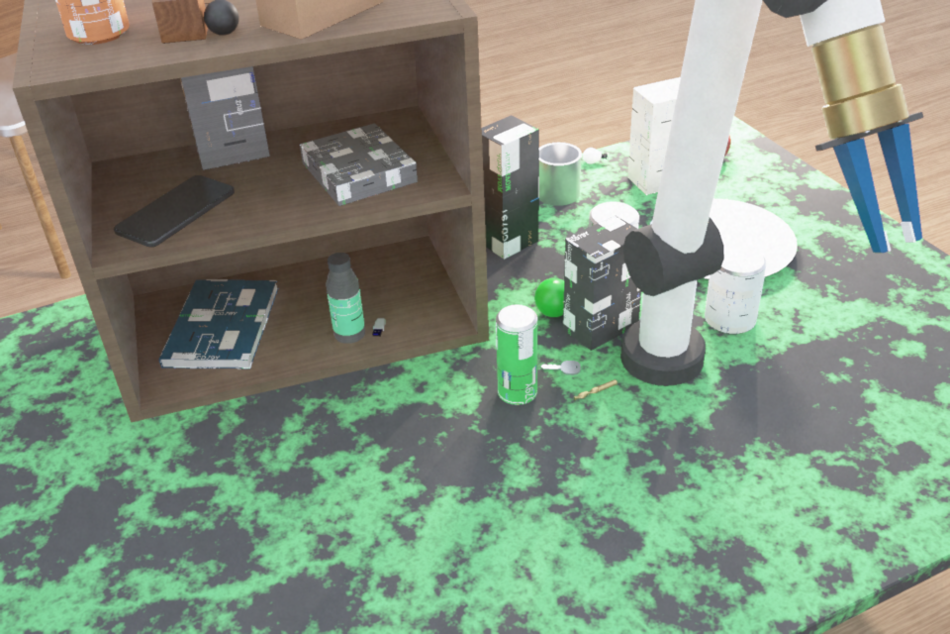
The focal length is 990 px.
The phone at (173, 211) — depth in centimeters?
125 cm.

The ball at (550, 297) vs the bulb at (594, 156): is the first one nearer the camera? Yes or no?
Yes.

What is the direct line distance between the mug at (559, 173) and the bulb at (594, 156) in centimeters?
16 cm.

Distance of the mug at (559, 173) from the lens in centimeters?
166 cm.

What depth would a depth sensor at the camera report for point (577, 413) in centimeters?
130 cm.

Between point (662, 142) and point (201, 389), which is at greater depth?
Point (662, 142).

